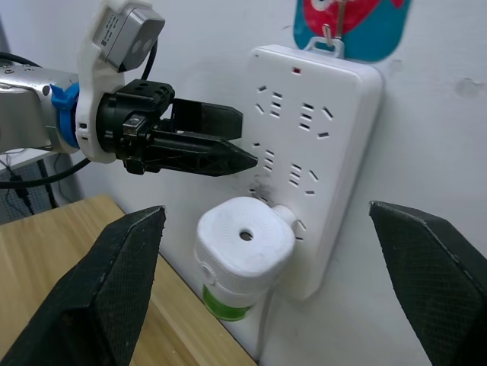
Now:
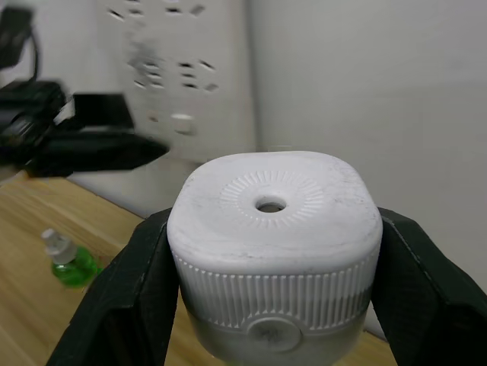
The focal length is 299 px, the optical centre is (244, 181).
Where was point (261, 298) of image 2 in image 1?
moved
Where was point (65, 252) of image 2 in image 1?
hidden
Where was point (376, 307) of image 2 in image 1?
on the gripper
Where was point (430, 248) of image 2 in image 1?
on the gripper
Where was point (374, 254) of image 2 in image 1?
on the gripper
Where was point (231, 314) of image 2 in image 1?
moved
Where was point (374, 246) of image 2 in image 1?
on the gripper
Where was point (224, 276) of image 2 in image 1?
moved
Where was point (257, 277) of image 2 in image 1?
moved
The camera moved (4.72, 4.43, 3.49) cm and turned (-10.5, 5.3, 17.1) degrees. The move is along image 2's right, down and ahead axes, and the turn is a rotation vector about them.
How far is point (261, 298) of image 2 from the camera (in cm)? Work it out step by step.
Same point in image 1: it moved, so can't triangulate
Depth by eye ≈ 6.6 cm
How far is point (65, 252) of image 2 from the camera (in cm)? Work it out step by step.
Same point in image 1: hidden, so can't triangulate
Depth by eye ≈ 32.2 cm
